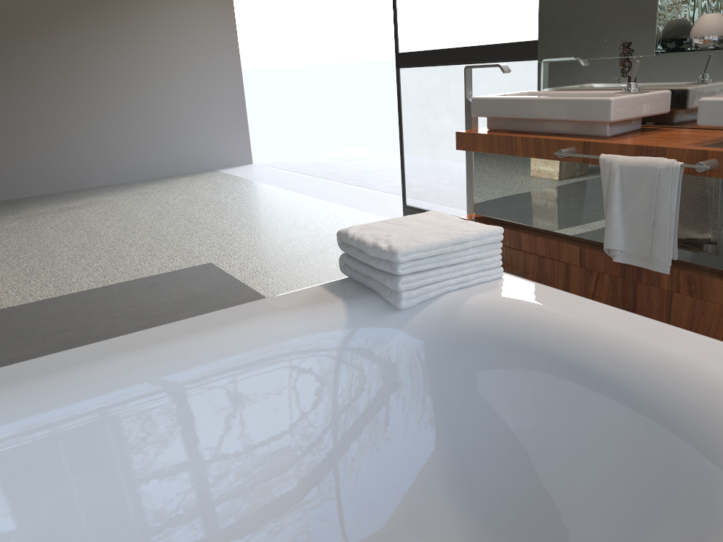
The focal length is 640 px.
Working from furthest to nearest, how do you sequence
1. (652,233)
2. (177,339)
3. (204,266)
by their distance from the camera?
(204,266), (652,233), (177,339)

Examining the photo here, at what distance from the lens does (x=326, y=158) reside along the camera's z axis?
24.7 feet

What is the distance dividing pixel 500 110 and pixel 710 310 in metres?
1.18

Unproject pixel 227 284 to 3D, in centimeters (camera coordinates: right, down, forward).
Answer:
(-69, 7, 329)

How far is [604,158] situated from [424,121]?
4.58 metres

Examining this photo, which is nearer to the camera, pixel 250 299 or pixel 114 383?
pixel 114 383

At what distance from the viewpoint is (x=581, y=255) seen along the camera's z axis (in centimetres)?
246

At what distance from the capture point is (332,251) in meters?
3.74

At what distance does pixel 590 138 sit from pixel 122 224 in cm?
363

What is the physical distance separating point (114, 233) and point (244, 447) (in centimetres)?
363

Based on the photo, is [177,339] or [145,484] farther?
[177,339]

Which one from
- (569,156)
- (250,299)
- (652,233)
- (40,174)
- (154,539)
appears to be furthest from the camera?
(40,174)

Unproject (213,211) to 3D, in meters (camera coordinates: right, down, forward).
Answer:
(-1.18, -0.47, 5.07)

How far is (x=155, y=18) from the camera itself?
663 cm

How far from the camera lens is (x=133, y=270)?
364 centimetres

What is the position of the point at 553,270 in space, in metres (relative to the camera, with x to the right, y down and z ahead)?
(0.78, 0.00, 2.60)

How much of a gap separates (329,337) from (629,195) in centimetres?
124

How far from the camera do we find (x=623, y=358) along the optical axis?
1.18 metres

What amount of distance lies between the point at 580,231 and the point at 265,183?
414 cm

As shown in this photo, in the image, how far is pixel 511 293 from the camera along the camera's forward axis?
1.47 m

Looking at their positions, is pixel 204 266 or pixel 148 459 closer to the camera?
pixel 148 459

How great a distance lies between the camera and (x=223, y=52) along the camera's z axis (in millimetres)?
7086

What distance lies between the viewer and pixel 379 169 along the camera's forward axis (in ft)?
21.4
